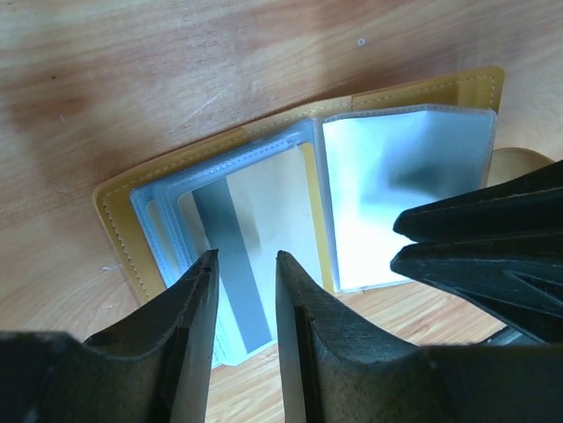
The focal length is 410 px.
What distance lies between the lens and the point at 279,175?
0.152 meters

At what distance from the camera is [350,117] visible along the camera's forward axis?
0.156 m

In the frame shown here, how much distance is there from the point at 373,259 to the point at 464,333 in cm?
16.5

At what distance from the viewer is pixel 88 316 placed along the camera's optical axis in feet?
0.500

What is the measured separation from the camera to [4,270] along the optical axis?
129 millimetres

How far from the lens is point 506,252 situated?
0.437 ft

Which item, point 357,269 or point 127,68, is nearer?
point 127,68

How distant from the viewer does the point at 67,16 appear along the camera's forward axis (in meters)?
0.108

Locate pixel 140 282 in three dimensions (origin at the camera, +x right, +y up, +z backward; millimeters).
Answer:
(-55, -28, -155)

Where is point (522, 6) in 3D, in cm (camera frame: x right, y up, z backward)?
(10.7, 9.1, -18.9)

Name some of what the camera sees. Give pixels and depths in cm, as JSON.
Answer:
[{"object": "card", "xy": [267, 201], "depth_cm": 15.4}]

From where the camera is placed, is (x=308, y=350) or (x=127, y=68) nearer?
(x=308, y=350)

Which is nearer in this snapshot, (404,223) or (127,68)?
(127,68)

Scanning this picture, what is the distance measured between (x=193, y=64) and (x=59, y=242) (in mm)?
75

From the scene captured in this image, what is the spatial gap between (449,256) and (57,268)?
135 mm

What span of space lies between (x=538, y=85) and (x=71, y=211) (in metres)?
0.230

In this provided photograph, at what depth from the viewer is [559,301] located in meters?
0.138

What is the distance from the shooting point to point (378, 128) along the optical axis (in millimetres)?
158
